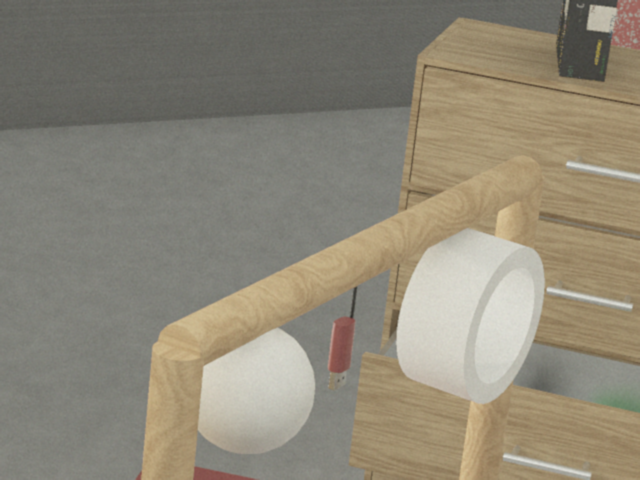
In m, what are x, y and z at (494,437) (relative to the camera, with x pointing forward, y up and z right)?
(1.451, -0.137, 0.121)

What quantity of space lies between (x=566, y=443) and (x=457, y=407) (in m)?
0.14

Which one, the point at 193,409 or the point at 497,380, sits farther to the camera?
the point at 497,380

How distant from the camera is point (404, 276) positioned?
2.68m

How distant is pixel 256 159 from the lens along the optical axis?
4.74m

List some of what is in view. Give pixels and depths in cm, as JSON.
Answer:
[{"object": "USB stick", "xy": [340, 351], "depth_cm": 122.7}]

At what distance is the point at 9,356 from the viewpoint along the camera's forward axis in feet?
11.89

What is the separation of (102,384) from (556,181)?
1224 mm

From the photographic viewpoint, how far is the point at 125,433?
11.148 feet

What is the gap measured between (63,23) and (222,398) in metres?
3.68

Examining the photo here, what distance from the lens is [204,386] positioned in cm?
111.9

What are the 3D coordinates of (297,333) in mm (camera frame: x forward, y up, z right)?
(3849, -172, -41)

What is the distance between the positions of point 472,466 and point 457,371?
19.6cm

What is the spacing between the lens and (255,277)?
408.0cm

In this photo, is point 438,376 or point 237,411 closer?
point 237,411

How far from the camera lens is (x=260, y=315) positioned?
1.11m

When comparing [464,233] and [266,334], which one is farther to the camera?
[464,233]

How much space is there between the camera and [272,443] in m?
1.13
